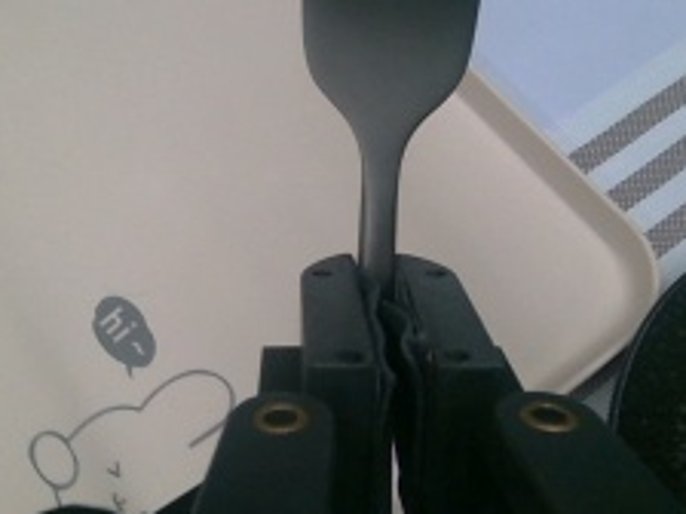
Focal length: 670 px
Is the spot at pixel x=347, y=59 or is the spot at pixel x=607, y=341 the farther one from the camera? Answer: The farther one is the spot at pixel x=607, y=341.
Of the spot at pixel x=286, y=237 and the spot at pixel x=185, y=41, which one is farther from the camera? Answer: The spot at pixel x=185, y=41 is further.
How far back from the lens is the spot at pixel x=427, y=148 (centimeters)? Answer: The spot at pixel x=427, y=148 sits about 28.7 cm away.
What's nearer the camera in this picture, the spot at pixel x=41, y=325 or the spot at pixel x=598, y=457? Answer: The spot at pixel x=598, y=457.
